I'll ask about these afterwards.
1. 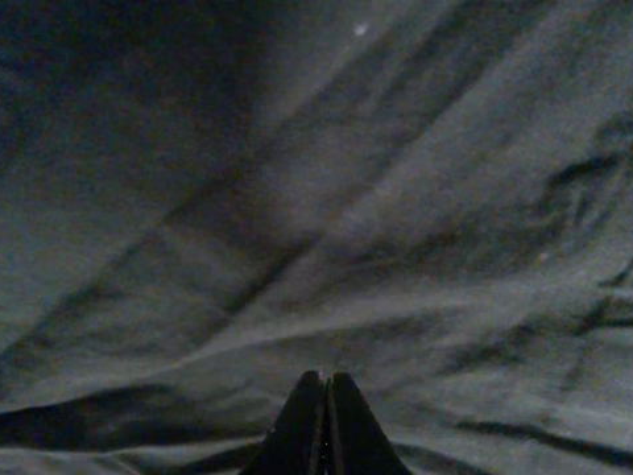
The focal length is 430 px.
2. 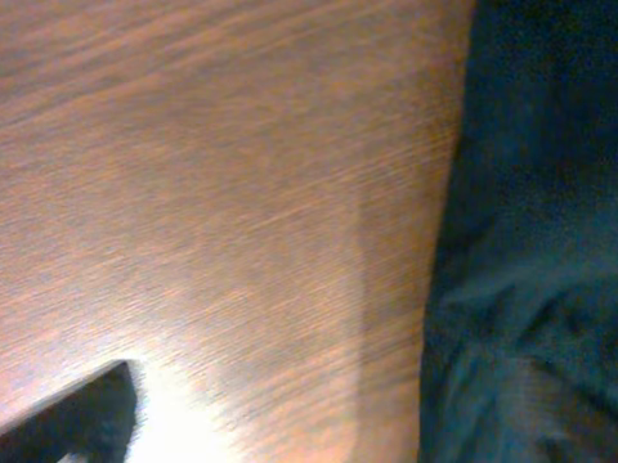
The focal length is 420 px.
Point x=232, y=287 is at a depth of 0.188 metres.
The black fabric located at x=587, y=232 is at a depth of 0.174 metres.
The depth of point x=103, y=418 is 0.079 metres.
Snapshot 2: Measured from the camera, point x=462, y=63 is 0.171 metres away.
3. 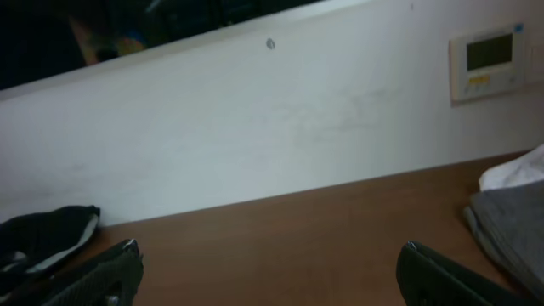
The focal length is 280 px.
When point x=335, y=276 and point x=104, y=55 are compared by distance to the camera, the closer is point x=335, y=276.
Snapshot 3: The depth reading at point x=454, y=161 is 0.625 metres.
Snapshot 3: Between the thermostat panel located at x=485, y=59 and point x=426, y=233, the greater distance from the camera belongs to the thermostat panel located at x=485, y=59.
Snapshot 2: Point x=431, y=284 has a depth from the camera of 0.189 metres.
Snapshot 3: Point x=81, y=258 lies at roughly 0.605 metres from the camera.
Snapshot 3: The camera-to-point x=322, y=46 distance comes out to 0.573 metres.
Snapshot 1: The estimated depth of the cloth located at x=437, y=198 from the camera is 0.106 metres.
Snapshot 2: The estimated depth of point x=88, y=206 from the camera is 0.175 metres.
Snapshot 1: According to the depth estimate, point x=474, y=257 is 0.112 metres from the camera.
